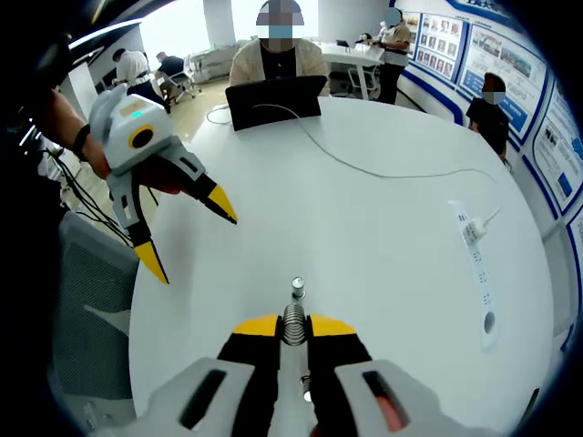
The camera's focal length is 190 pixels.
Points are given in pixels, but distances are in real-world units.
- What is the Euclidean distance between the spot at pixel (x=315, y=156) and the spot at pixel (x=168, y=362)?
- around 421mm
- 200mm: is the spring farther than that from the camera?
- no
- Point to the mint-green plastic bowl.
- not in frame
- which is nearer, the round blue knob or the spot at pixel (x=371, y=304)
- no round blue knob in this image
